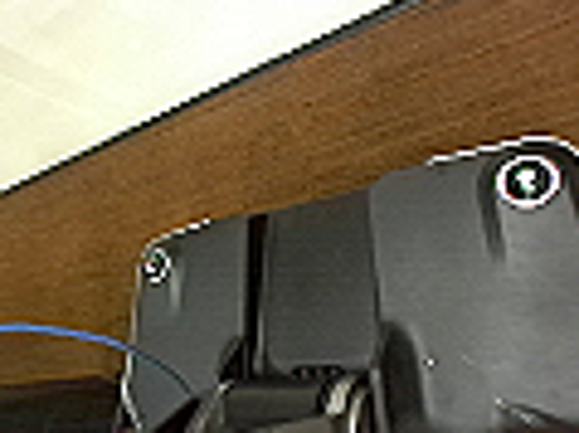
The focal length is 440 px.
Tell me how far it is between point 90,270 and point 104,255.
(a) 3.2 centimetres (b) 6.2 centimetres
(b)
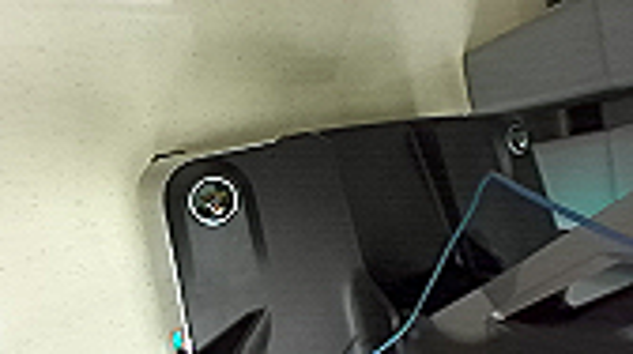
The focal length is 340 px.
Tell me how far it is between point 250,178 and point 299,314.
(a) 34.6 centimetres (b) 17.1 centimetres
(b)
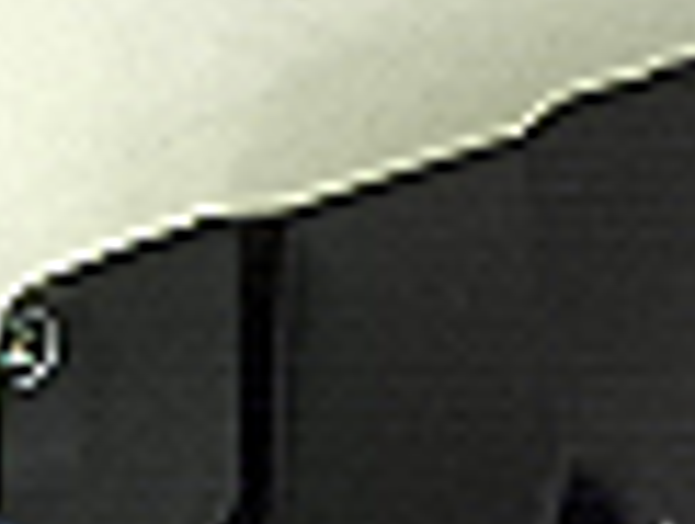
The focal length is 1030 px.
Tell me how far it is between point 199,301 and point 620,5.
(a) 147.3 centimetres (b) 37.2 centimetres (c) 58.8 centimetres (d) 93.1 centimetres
(b)
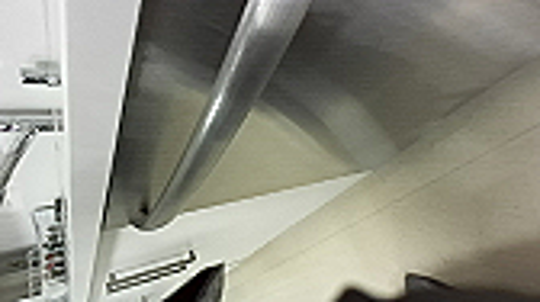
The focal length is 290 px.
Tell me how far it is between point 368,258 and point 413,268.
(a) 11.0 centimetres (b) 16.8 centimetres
(b)
